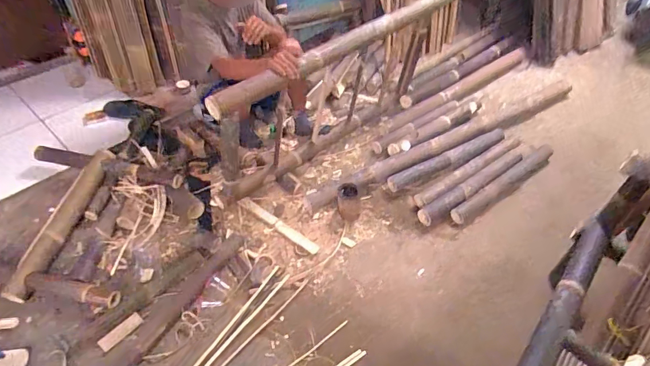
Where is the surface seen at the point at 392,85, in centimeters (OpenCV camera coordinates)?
(39.2, -56.0, 240.8)

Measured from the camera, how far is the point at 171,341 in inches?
58.50

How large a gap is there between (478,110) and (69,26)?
2257mm

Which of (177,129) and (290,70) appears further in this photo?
(177,129)

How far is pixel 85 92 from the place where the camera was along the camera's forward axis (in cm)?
231.0

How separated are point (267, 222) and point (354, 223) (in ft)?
1.255

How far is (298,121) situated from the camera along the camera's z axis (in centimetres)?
241.2

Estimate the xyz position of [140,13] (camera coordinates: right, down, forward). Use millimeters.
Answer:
(-917, -843, 2177)

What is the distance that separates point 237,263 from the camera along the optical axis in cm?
170.3

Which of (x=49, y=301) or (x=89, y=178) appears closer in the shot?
(x=49, y=301)

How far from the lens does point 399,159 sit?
2.086 meters

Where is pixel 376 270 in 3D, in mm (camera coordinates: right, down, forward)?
(215, 364, 1722)

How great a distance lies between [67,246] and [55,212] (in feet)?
0.687

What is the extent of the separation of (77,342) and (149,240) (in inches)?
18.05

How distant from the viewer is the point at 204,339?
1490 millimetres

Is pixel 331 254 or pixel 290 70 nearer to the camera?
pixel 290 70

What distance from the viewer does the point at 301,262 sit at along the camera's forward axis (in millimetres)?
1696

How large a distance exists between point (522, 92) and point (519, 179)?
0.774 metres

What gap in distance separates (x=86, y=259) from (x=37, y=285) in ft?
0.587

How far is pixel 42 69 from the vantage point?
93.71 inches

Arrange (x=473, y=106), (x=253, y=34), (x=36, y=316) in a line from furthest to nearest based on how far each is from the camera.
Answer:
(x=473, y=106)
(x=253, y=34)
(x=36, y=316)

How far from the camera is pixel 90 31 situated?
2314mm

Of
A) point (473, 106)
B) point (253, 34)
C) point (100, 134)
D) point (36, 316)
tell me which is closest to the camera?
point (36, 316)
